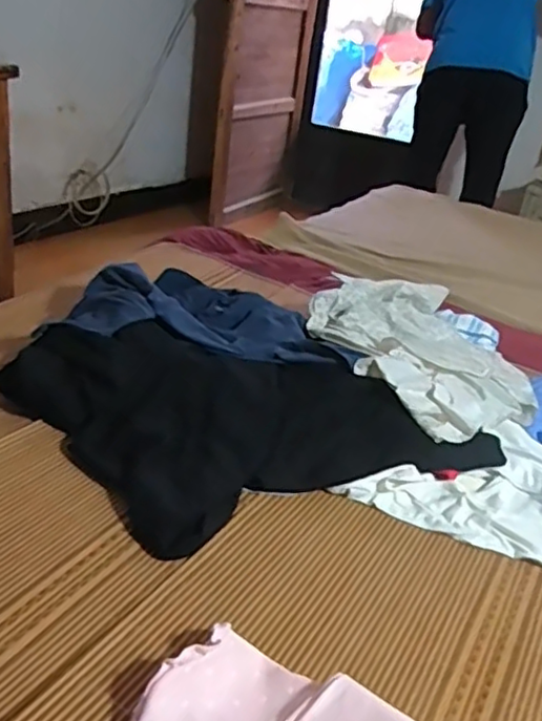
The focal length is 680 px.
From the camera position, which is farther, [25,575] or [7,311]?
[7,311]

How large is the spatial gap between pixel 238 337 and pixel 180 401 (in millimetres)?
254

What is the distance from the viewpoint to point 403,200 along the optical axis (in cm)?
237.3

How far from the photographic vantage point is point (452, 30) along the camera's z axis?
2.543m

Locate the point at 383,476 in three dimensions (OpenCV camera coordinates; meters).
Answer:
(0.137, 0.142, 0.839)

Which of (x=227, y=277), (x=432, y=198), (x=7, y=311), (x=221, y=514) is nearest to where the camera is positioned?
(x=221, y=514)

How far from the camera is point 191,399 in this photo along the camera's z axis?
0.862 m

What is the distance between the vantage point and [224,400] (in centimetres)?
87.1

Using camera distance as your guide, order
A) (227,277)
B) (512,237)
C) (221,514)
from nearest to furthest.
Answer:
(221,514), (227,277), (512,237)

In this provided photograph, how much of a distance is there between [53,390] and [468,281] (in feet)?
3.662

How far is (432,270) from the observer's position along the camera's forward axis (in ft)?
5.553

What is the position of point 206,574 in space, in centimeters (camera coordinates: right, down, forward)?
(-6.4, 21.2, 68.1)

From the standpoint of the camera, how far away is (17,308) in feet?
3.685

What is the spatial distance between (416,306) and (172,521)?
0.711 m

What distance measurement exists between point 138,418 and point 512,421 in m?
0.539

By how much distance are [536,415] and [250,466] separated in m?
0.492

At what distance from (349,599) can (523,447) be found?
0.393 meters

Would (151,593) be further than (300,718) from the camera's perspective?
Yes

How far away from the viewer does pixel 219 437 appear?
0.828 m

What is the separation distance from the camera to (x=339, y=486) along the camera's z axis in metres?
0.831

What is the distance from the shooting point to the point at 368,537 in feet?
2.559

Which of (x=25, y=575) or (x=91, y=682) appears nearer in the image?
(x=91, y=682)

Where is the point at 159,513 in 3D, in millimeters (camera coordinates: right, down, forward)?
(-119, 163, 725)
